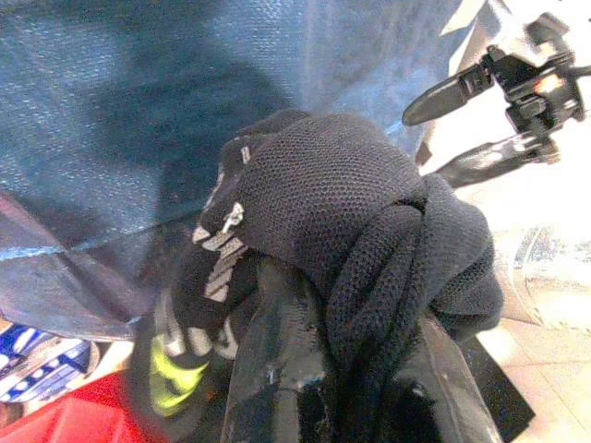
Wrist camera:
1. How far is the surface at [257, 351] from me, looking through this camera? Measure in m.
~0.062 meters
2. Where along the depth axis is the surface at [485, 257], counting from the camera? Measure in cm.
~7.7 centimeters
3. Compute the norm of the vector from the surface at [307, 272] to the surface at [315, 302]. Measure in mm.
~7 millimeters
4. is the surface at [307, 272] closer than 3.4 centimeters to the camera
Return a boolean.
false
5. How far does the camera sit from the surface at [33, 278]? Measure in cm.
~32.0 centimeters
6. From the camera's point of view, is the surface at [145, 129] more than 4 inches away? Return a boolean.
true
